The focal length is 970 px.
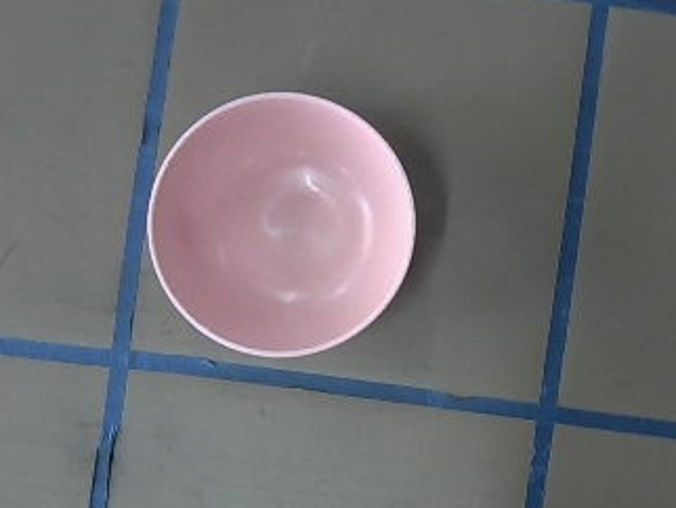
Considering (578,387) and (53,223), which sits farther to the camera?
(53,223)

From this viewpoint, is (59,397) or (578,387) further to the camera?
(59,397)

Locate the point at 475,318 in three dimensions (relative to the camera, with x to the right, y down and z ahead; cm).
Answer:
(7.7, 3.6, 53.9)

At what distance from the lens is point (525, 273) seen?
536mm

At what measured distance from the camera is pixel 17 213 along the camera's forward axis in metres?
0.572

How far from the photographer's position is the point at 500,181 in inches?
21.29

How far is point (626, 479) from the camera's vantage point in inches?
20.60

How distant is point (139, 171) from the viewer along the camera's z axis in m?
0.565

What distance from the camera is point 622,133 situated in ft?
1.752

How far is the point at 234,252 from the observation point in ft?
1.789

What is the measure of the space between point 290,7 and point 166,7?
0.229ft

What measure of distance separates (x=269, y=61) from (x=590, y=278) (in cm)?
21.8

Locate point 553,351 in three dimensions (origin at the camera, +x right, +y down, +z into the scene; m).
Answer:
(0.120, 0.055, 0.532)

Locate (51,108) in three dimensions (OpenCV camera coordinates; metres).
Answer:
(-0.159, -0.082, 0.573)

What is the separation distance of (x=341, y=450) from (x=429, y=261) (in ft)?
0.383

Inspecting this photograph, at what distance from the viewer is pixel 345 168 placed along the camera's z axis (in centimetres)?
53.0

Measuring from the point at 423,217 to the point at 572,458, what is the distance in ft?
0.521

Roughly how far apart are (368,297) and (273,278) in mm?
62

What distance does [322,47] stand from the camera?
55.7cm

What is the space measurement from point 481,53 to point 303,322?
0.593 ft
